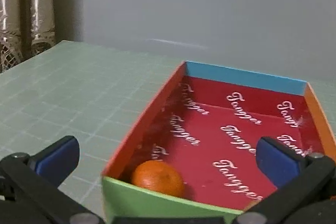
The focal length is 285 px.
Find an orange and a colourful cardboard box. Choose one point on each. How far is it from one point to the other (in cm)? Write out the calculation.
Orange: pixel (157, 177), depth: about 19.1 cm
Colourful cardboard box: pixel (320, 119), depth: about 25.5 cm
Offset in the image plane: about 16.3 cm
Depth offset = 25.5 - 19.1 = 6.4 cm
Total distance = sqrt(offset in the image plane^2 + depth offset^2) = sqrt(16.3^2 + 6.4^2) = 17.5 cm
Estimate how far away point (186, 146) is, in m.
0.29
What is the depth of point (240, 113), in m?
0.36
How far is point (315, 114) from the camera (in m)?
0.28
